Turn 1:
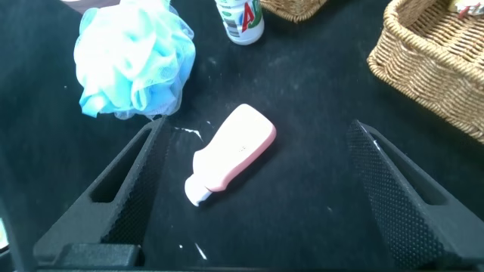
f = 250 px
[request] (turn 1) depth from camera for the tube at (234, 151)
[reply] 25.4 centimeters
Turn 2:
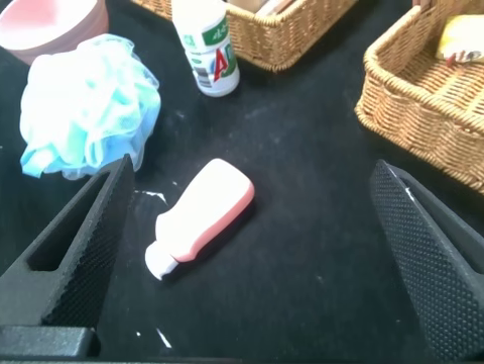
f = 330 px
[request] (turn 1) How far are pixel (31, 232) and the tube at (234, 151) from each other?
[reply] 29.0 centimeters
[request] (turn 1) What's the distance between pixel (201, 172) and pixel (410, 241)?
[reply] 20.2 centimeters
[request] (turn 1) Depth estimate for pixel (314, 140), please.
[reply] 26.4 centimeters
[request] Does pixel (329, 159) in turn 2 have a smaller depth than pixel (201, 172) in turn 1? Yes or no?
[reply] no
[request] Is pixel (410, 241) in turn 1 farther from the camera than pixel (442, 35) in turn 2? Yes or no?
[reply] no
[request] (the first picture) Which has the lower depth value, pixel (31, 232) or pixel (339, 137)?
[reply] pixel (339, 137)
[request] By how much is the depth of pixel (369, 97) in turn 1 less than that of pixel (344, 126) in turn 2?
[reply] 6.7 centimeters
